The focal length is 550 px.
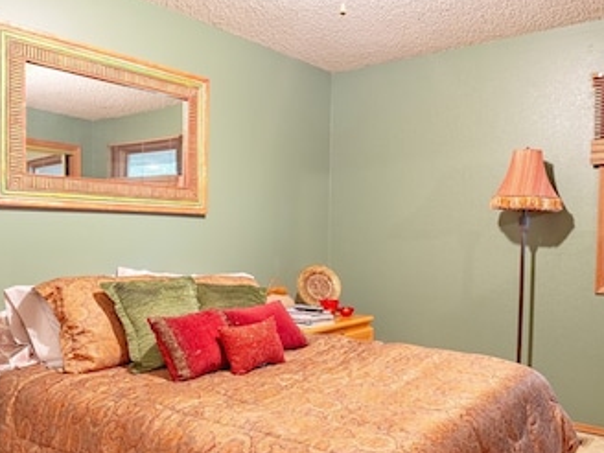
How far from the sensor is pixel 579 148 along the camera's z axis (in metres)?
3.48

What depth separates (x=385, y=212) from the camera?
4316 millimetres

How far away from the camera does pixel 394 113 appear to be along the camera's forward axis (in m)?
4.29

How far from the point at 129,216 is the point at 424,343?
2300 millimetres

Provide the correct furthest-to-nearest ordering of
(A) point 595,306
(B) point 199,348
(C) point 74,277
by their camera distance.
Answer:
1. (A) point 595,306
2. (C) point 74,277
3. (B) point 199,348

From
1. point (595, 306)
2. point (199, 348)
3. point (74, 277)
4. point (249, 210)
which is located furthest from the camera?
point (249, 210)

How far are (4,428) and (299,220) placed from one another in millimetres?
2578

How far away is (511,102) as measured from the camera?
12.3ft

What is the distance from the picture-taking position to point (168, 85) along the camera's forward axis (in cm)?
342

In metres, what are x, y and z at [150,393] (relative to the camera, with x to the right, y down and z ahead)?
(-0.55, 0.61, 1.99)

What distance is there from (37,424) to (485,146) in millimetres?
3169

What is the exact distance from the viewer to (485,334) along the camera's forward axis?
379 centimetres

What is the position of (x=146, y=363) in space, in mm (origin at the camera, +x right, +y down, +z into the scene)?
(-668, 597, 2371)

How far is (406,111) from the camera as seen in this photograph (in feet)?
13.9

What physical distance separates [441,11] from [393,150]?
1157 millimetres

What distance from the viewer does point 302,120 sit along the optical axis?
440cm

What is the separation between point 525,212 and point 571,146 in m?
0.50

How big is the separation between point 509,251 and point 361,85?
5.83 ft

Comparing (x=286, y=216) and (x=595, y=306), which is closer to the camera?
(x=595, y=306)

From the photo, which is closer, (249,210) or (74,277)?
(74,277)

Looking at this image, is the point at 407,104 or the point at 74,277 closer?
the point at 74,277

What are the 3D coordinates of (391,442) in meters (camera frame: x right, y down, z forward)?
(0.25, 0.60, 1.47)

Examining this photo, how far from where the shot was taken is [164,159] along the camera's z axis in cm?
343
